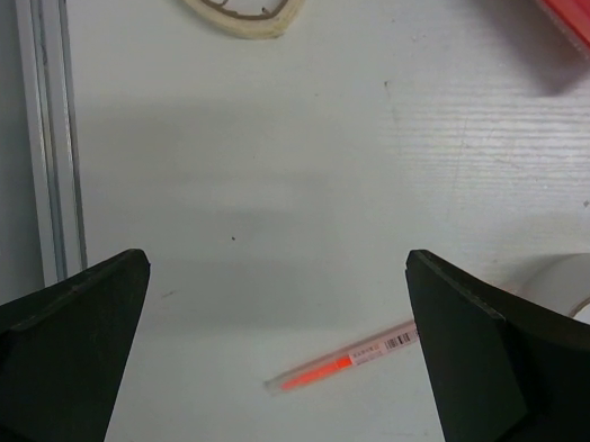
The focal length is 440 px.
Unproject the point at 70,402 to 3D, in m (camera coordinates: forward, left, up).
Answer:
(0.100, 0.051, -0.041)

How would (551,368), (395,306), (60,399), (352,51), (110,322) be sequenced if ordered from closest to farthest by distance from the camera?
(551,368)
(60,399)
(110,322)
(352,51)
(395,306)

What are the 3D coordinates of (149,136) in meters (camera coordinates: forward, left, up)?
(0.248, 0.083, 0.048)

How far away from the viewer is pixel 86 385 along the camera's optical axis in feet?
0.35

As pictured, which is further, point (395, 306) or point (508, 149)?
point (395, 306)

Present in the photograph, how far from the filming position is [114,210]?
25.8cm

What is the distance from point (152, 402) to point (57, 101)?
19.2cm

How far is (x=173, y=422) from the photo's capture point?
278mm

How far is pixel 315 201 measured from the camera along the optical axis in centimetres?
24.5

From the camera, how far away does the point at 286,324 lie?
0.850ft

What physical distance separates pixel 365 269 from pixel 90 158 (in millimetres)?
171

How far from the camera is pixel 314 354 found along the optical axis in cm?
26.1

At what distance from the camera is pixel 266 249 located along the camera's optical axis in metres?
0.25

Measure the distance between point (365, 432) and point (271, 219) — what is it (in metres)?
0.14

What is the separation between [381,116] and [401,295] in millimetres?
100

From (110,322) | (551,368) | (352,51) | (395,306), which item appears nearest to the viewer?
(551,368)

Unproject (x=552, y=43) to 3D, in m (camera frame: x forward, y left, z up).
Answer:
(0.219, -0.131, 0.090)

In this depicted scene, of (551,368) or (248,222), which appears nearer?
(551,368)

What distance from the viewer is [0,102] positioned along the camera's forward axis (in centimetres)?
27.0

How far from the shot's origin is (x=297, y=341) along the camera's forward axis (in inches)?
10.24

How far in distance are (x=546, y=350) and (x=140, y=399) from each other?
0.875 ft

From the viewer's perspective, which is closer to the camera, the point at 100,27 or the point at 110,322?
the point at 110,322

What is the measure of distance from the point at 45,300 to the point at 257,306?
0.552ft
